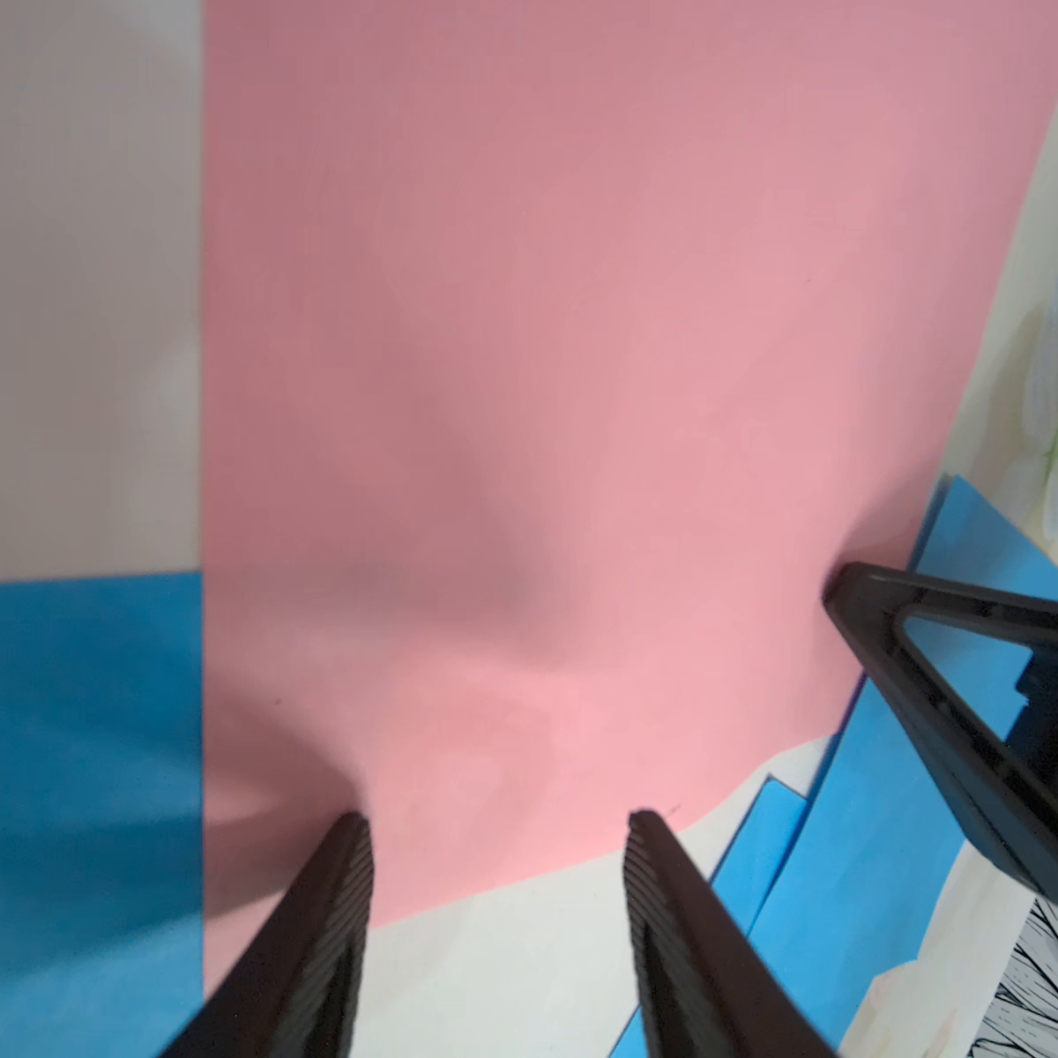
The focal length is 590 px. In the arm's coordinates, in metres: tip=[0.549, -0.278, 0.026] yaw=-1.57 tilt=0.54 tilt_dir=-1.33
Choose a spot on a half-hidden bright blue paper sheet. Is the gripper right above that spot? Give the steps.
Half-hidden bright blue paper sheet: pixel (849, 909)
Spot straight below the gripper: (472, 796)
Gap right in the image ≈ 0.159 m
Gap up in the image ≈ -0.129 m
Image right, in the arm's axes = (cos(yaw), sin(yaw)) = (cos(-1.57), sin(-1.57)) = (0.001, -1.000)
Image up, in the arm's axes = (-sin(yaw), cos(yaw)) = (1.000, 0.001)
Move = gap right · image right + gap up · image up = 0.159 · (0.001, -1.000) + (-0.129) · (1.000, 0.001) = (-0.129, -0.159) m
Target = tip + move = (0.549, -0.278) + (-0.129, -0.159) = (0.420, -0.437) m
Length of the move = √((-0.129)² + (-0.159)²) = 0.205 m
Lined up (within 0.02 m)? 0.205 ≥ 0.02, so no
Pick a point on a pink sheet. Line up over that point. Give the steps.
Pink sheet: pixel (607, 251)
Spot straight below the gripper: (472, 796)
Gap right in the image ≈ 0.024 m
Gap up in the image ≈ 0.084 m
Image right, in the arm's axes = (cos(yaw), sin(yaw)) = (cos(-1.57), sin(-1.57)) = (0.001, -1.000)
Image up, in the arm's axes = (-sin(yaw), cos(yaw)) = (1.000, 0.001)
Move = gap right · image right + gap up · image up = 0.024 · (0.001, -1.000) + 0.084 · (1.000, 0.001) = (0.084, -0.024) m
Target = tip + move = (0.549, -0.278) + (0.084, -0.024) = (0.633, -0.302) m
Length of the move = √(0.084² + (-0.024)²) = 0.087 m
Lined up before moving (within 0.02 m)? 0.087 ≥ 0.02, so no
